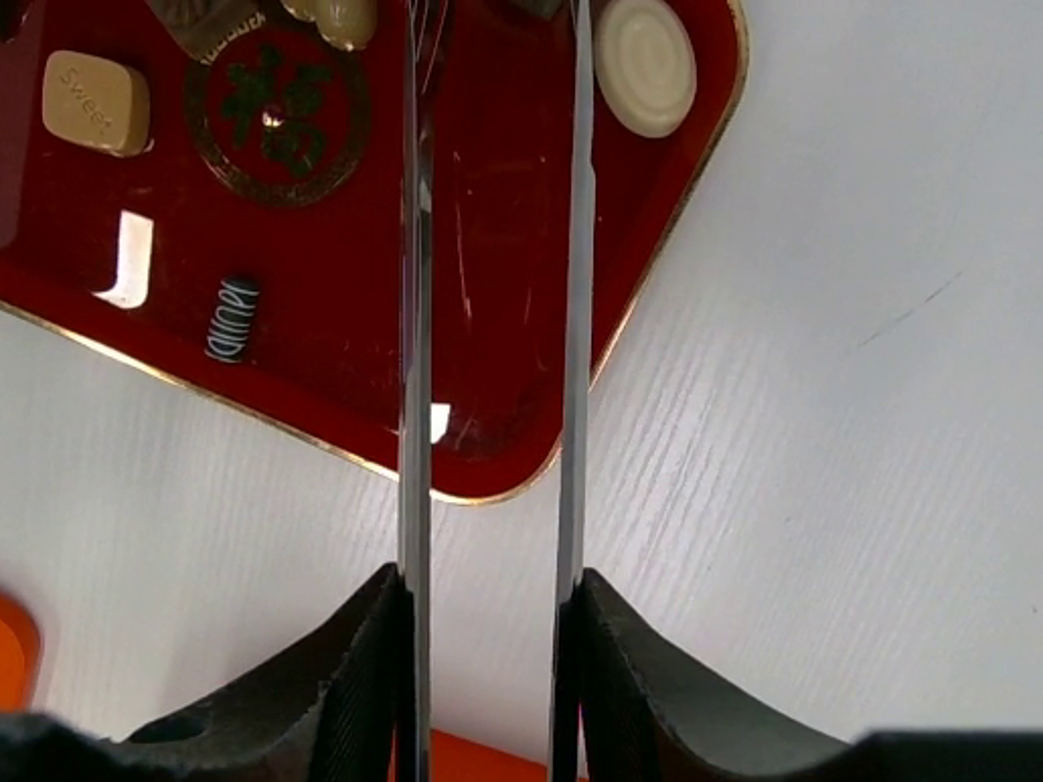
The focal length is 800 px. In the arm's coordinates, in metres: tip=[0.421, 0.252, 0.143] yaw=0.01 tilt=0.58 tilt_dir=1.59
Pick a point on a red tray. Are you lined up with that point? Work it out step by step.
Red tray: at (39, 223)
Going straight down, the gripper lands at: (497, 432)
Gap right in the image ≈ -0.141 m
Gap up in the image ≈ 0.066 m
Image right, in the arm's axes = (cos(yaw), sin(yaw)) = (cos(0.01), sin(0.01)) = (1.000, 0.010)
Image up, in the arm's axes = (-sin(yaw), cos(yaw)) = (-0.010, 1.000)
Move = gap right × image right + gap up × image up = -0.141 × (1.000, 0.010) + 0.066 × (-0.010, 1.000) = (-0.142, 0.065) m
Goal = tip + move = (0.421, 0.252) + (-0.142, 0.065) = (0.279, 0.317) m
Distance to move = √((-0.142)² + 0.065²) = 0.156 m
Lined up (within 0.02 m)? 0.156 ≥ 0.02, so no
